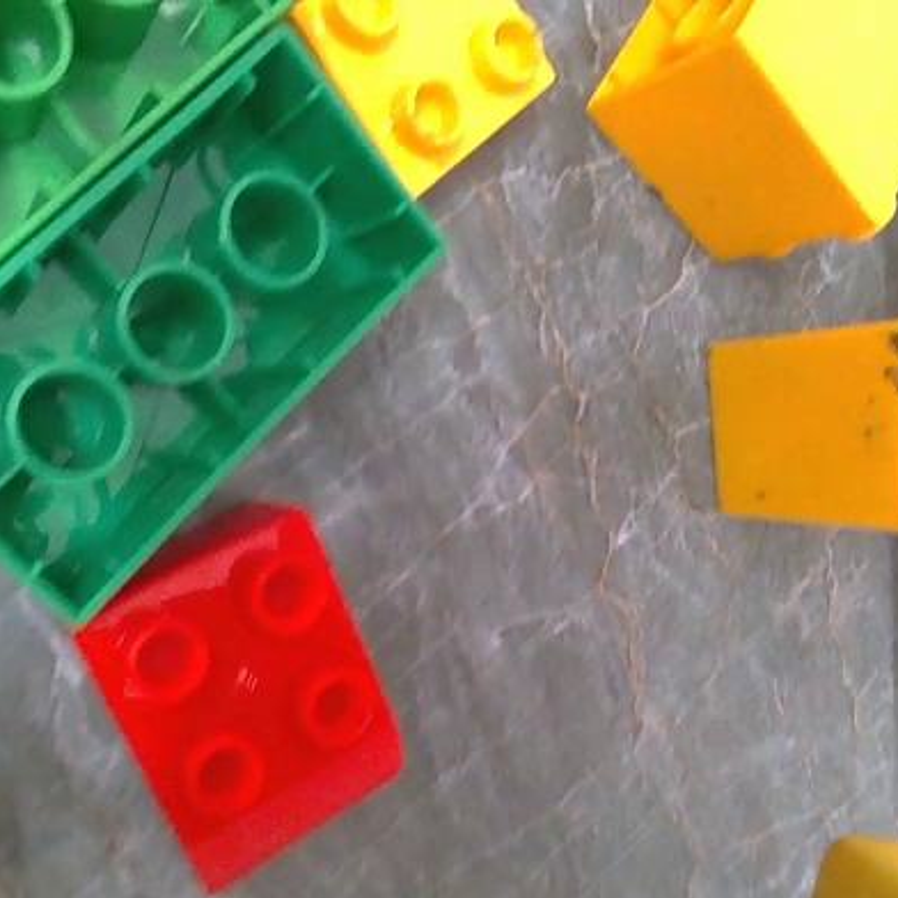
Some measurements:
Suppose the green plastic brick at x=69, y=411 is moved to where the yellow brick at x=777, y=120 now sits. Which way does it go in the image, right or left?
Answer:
right
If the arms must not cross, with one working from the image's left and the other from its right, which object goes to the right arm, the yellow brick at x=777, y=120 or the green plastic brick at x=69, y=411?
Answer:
the yellow brick
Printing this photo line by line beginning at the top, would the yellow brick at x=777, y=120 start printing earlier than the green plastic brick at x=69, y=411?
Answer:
yes
